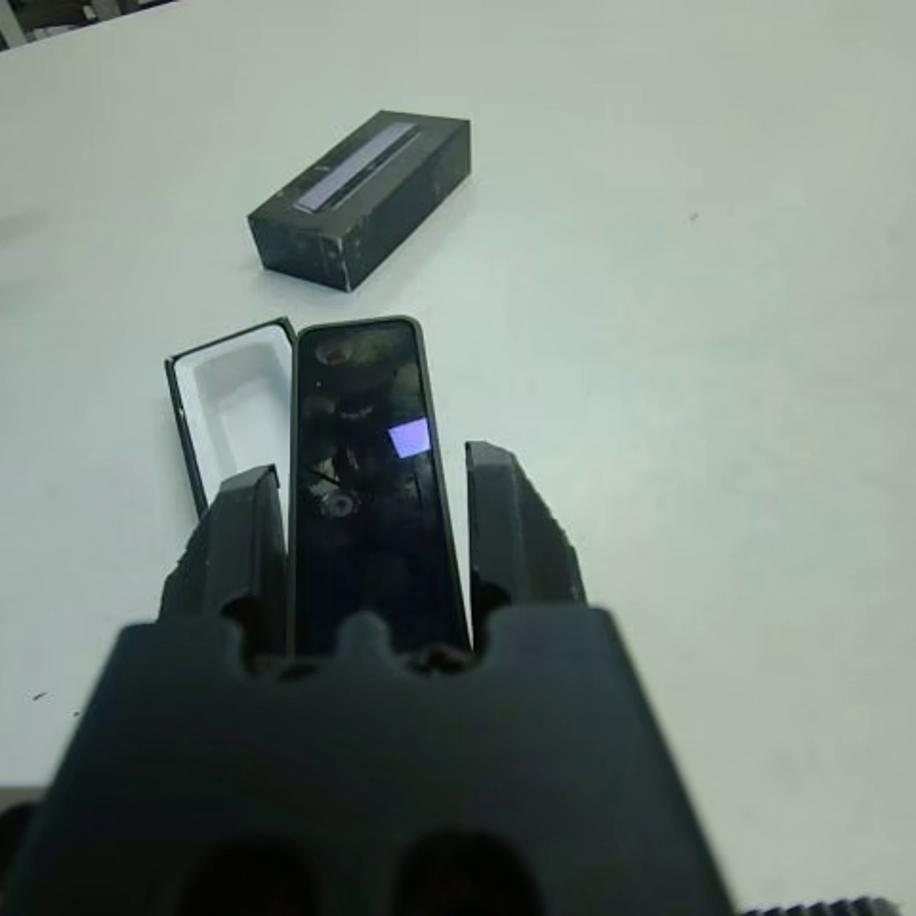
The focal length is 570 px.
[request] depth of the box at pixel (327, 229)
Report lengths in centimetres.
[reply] 24.0 centimetres
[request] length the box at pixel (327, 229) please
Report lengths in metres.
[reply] 0.121 metres
